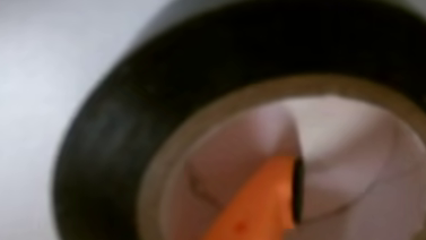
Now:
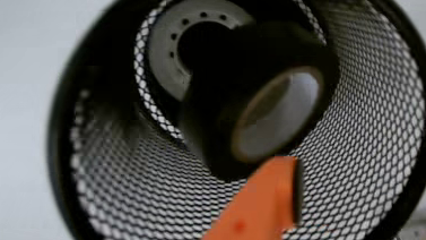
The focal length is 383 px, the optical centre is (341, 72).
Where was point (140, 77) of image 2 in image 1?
out of view
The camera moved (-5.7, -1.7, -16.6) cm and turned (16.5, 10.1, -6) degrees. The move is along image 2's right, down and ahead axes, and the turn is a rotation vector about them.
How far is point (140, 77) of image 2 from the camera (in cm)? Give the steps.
Match in image 1: out of view, so can't triangulate
Depth by eye ≈ 16.7 cm
